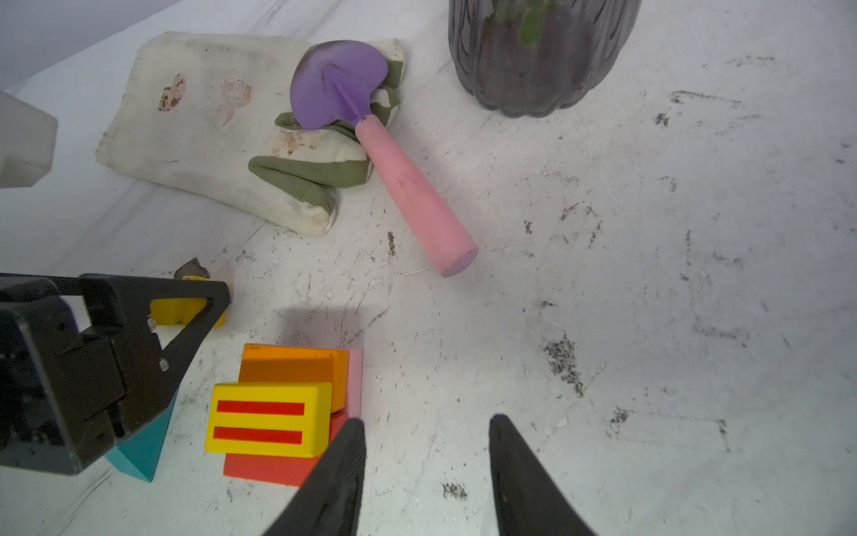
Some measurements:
Q: How far forward must the end effector still travel before its fingertips draw level with the orange block at pixel x=269, y=363 in mm?
A: Roughly 60 mm.
Q: What two moves in the plane normal to the approach direction would put the TCP in line with the teal block at pixel x=135, y=456 in mm?
A: 173 mm to the left, then 95 mm down.
Q: how much to move the arm left or right and up or down so it lines up with the purple trowel
(Unit: mm)
A: 52 mm to the left, then 101 mm up.
Q: Forward gap along the gripper's pointing direction between gripper tips and the teal block at pixel x=135, y=456 in mm?
A: Roughly 52 mm.
Q: How far does the hand have to reach forward to get level with the purple trowel in mm?
A: Roughly 168 mm.
Q: fingertips to the yellow block at pixel x=269, y=419, forward component along the gripper's axis only in mm?
A: Roughly 32 mm.
Q: Is the orange block at pixel x=269, y=363 rightward of where the gripper currently is? Write 1 for yes and 0 for no.
A: 0
